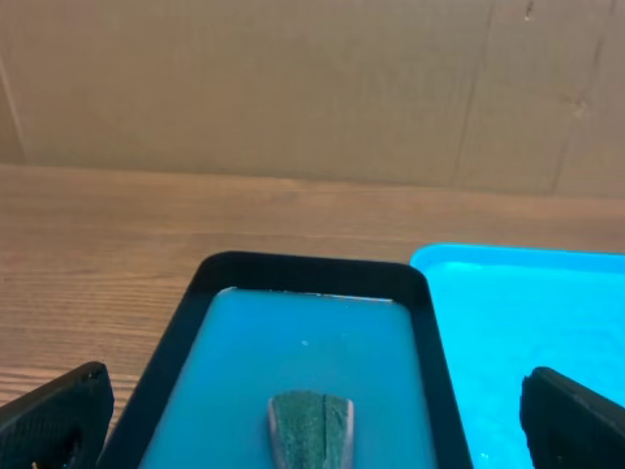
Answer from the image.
How far forward until the jaws are level with the green sponge?
(A) 22.1 cm
(B) 10.3 cm
(C) 4.8 cm

B

how to center the jaws on the green sponge? left or right, up or down, how much
(A) 0.3 cm left; 13.0 cm down
(B) 0.3 cm left; 13.0 cm up

A

Project the fingertip-to-tray located at (612, 318) vector onto the approach axis: how long is it?
(A) 22.9 cm
(B) 7.1 cm
(C) 10.5 cm
(D) 15.5 cm

A

The tray located at (612, 318), relative to the gripper: left side or right side?
(A) right
(B) left

A

